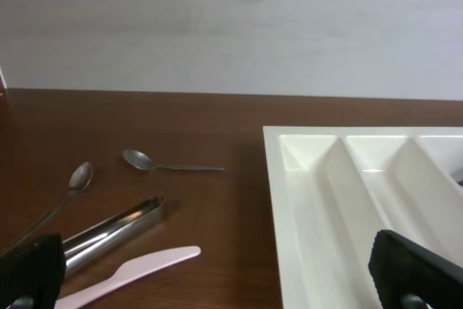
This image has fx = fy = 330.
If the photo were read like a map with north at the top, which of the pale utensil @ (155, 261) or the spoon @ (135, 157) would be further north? the spoon
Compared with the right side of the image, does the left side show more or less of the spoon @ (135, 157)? more
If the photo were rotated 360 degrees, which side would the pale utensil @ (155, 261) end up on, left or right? left
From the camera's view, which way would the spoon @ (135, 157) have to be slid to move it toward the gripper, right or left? right
